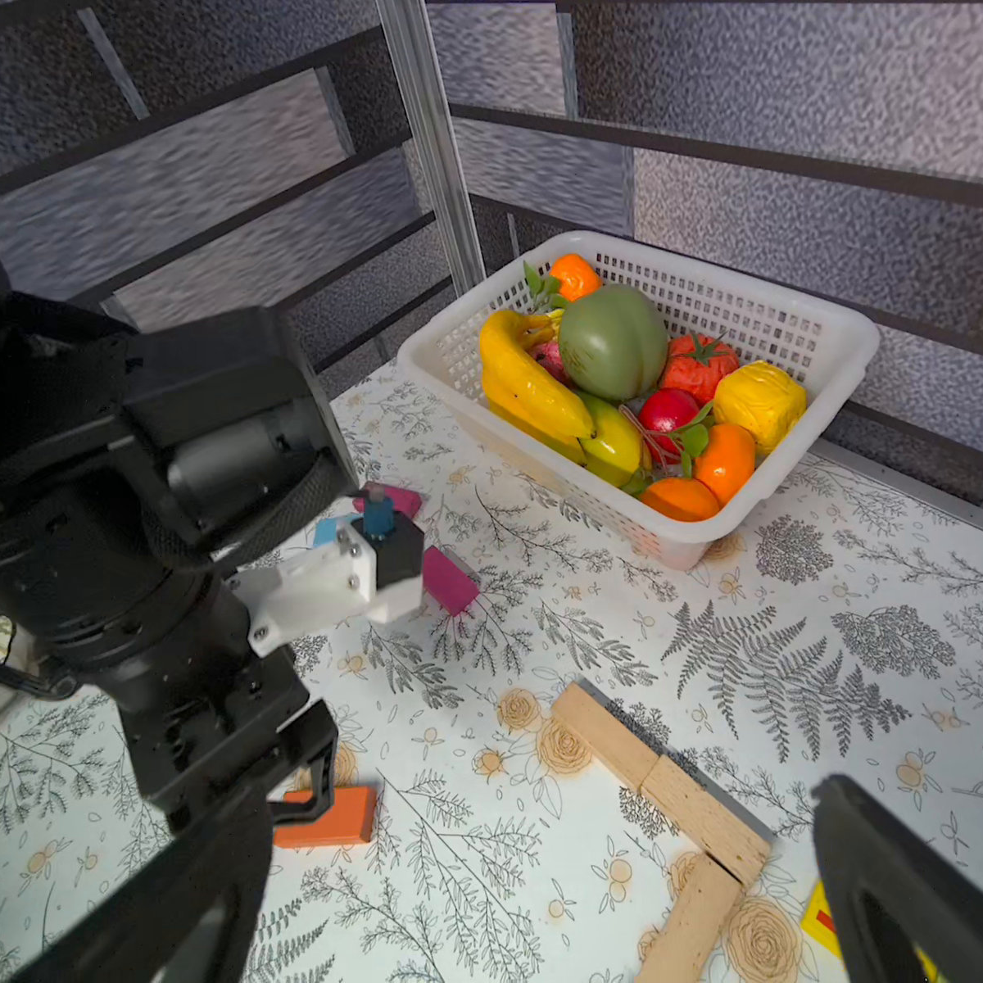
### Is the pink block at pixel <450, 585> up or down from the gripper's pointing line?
Down.

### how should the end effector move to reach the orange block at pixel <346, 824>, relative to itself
12.6 centimeters to the left, 25.1 centimeters down, 16.8 centimeters forward.

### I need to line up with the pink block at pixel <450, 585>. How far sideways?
7.7 centimeters to the left.

